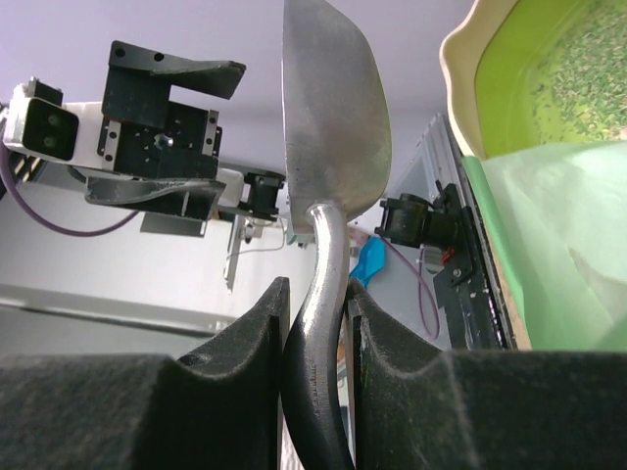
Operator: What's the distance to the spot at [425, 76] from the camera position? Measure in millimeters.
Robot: 771 mm.
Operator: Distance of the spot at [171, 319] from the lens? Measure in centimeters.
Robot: 284.1 cm.
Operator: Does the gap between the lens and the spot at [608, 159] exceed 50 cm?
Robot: No.
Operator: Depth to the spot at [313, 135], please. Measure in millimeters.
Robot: 131 mm.
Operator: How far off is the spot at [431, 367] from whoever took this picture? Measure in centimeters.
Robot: 3.7 cm.
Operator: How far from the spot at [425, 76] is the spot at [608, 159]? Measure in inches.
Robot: 24.9 in.
